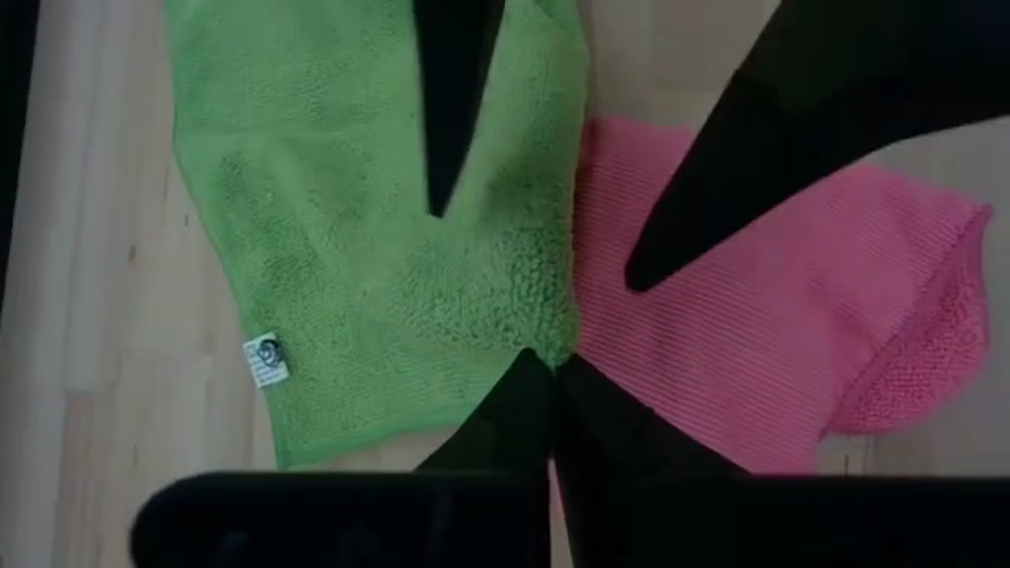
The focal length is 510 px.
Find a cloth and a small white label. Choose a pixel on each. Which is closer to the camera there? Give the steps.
Cloth: pixel (401, 297), depth ≈ 18.6 cm
Small white label: pixel (264, 354), depth ≈ 21.3 cm
Compare the depths: 18.6 < 21.3
Closer: cloth
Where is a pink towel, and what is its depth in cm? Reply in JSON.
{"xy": [808, 338], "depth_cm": 18.3}
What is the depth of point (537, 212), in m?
0.146
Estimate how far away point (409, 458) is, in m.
0.211
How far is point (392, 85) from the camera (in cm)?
20.9
